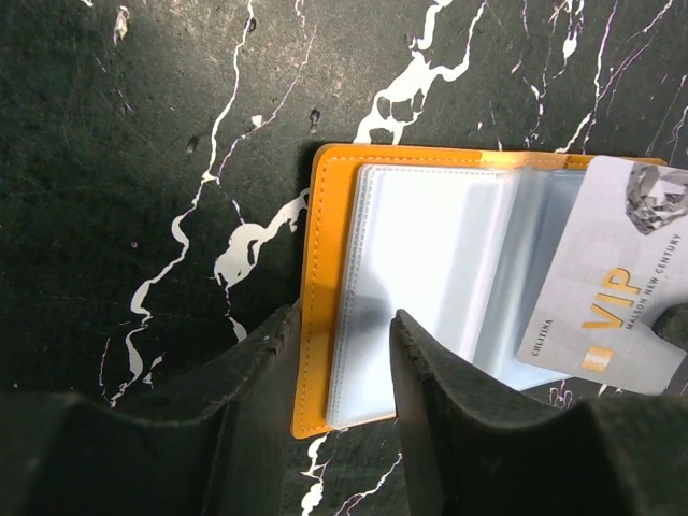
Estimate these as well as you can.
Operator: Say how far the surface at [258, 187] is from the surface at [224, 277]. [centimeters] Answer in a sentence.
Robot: The distance separating the surface at [258, 187] and the surface at [224, 277] is roughly 2.8 cm.
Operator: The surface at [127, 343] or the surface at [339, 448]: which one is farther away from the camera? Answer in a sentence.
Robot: Checking the surface at [127, 343] against the surface at [339, 448], the farther from the camera turns out to be the surface at [339, 448].
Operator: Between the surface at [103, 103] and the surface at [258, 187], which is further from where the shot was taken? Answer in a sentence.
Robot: Of the two, the surface at [258, 187] and the surface at [103, 103], the farther is the surface at [258, 187].
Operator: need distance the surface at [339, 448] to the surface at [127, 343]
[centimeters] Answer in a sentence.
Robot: Taking depth into account, the surface at [339, 448] and the surface at [127, 343] are 9.3 cm apart.
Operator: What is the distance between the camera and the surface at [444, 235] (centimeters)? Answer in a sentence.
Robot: From the viewpoint of this photo, the surface at [444, 235] is 15.3 cm away.
